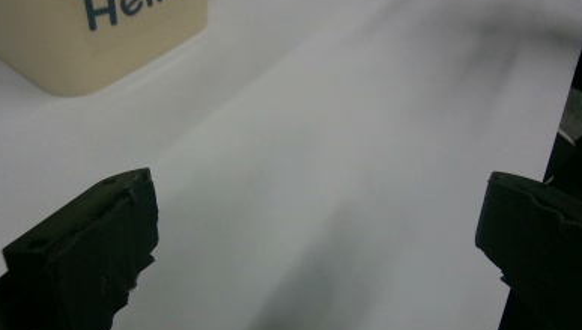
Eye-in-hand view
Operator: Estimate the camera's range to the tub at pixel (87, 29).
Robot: Roughly 7.1 in
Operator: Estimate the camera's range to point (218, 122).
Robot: Roughly 8.5 in
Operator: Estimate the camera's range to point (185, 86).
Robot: Roughly 9.0 in
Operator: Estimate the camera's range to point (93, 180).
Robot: Roughly 7.0 in
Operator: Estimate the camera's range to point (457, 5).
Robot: Roughly 14.2 in
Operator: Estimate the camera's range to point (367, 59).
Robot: Roughly 11.0 in
